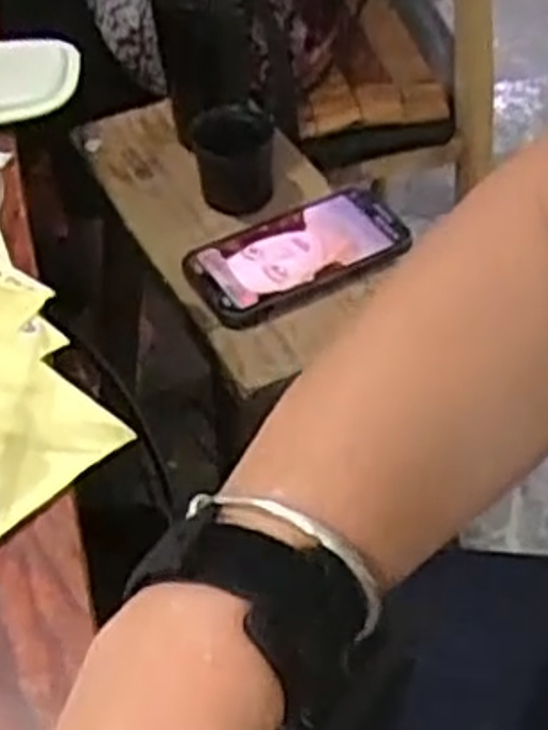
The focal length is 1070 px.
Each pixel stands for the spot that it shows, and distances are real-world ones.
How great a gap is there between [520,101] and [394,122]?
2.727ft

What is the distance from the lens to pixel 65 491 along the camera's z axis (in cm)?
44.9

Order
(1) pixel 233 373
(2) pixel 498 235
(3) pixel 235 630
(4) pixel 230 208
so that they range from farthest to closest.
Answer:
(4) pixel 230 208, (1) pixel 233 373, (2) pixel 498 235, (3) pixel 235 630

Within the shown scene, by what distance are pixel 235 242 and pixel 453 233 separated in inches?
19.70

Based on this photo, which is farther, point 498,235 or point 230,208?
point 230,208

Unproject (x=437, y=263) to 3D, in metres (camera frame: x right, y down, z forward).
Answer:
(0.051, -0.030, 0.343)

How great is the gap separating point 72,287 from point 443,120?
0.405m

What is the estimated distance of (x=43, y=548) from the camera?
1.417 feet

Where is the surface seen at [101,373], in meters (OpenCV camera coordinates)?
(-0.122, 0.008, 0.774)

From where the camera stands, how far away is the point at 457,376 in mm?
335

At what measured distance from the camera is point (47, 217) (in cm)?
109.0

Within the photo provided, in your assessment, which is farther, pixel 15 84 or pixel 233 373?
pixel 233 373

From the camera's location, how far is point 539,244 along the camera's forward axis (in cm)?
34.0

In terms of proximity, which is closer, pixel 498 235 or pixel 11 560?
pixel 498 235

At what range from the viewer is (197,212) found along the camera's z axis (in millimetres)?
880

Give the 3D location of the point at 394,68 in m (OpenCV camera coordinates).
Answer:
(0.121, -0.289, 1.133)

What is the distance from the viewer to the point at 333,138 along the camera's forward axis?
1062mm

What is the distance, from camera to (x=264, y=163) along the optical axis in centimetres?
87.7

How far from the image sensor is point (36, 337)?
519mm

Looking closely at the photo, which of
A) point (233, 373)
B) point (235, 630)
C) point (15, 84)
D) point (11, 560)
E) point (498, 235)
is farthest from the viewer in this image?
point (233, 373)

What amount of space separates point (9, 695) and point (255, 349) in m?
0.409

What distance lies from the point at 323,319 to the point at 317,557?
50.7cm

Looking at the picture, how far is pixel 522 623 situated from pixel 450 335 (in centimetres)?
23.5
